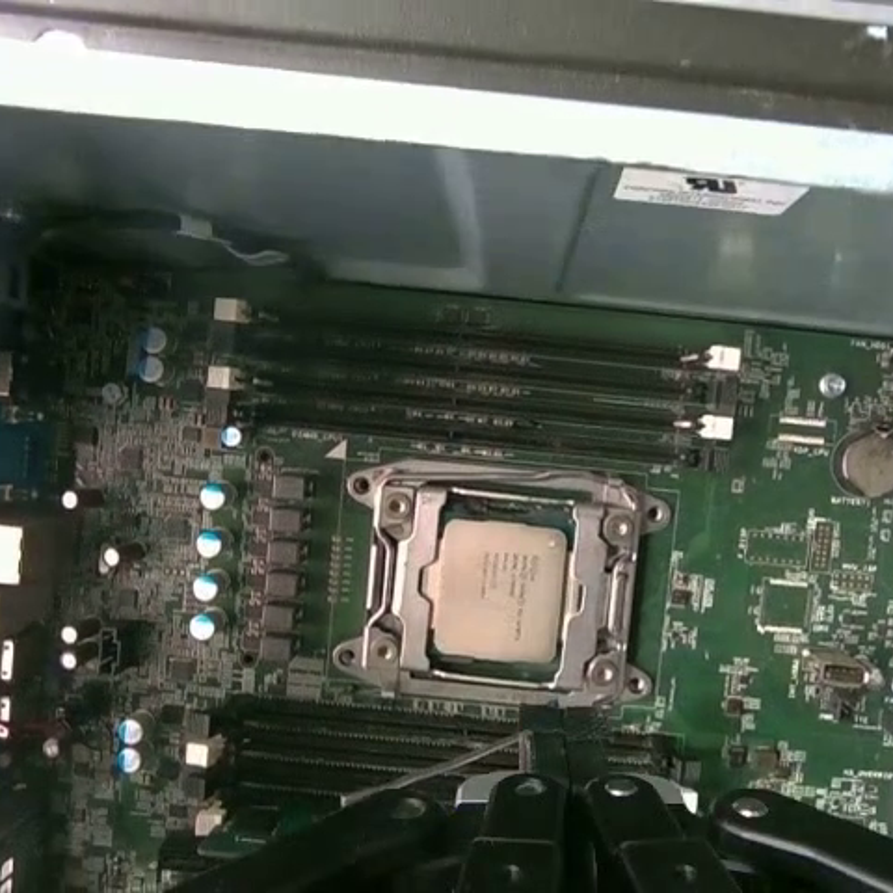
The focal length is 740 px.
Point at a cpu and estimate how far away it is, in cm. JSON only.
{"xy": [503, 592], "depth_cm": 23.1}
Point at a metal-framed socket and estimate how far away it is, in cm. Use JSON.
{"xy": [384, 568], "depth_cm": 23.5}
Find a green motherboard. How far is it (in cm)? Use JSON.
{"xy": [799, 579], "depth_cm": 24.0}
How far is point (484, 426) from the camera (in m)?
0.237
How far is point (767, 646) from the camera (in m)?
0.241
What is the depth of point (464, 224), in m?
0.163
